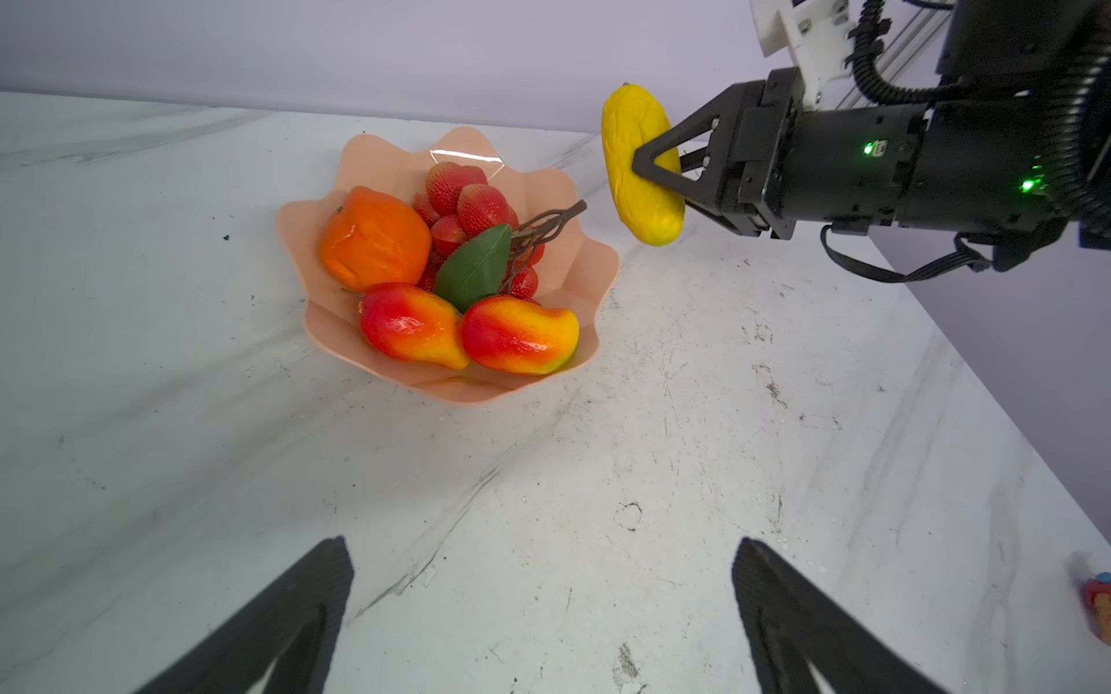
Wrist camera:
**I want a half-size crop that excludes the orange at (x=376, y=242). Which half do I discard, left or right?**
left

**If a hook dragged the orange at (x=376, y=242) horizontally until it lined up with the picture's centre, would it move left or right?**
right

